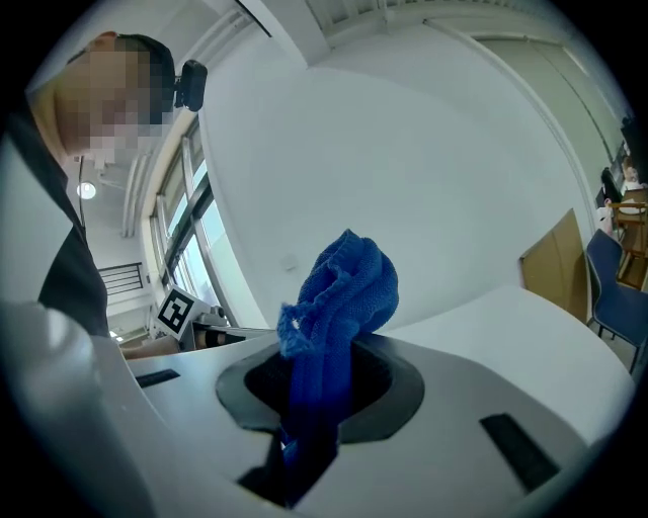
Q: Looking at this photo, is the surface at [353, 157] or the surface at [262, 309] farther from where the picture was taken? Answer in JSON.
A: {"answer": "surface at [262, 309]"}
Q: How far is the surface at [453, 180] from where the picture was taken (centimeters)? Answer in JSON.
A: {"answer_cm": 51.1}
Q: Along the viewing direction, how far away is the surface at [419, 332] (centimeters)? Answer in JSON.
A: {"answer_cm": 47.3}
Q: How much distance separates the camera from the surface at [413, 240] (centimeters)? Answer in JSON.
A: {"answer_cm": 60.9}
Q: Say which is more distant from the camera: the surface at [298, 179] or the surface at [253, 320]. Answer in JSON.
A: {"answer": "surface at [253, 320]"}
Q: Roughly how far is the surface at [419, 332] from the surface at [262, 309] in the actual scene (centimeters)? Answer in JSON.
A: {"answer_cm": 90.2}
